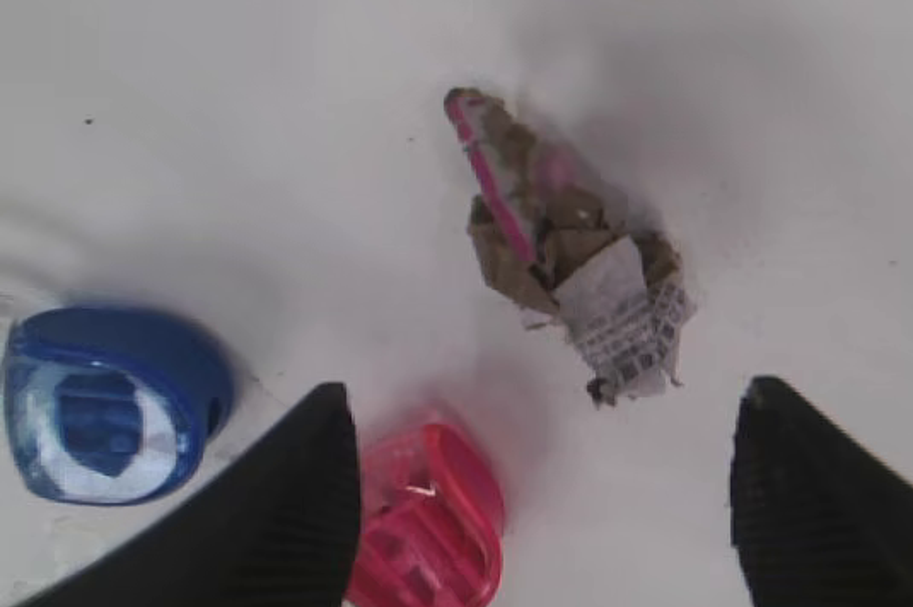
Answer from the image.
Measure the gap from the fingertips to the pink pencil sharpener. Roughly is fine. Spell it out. Seven centimetres.
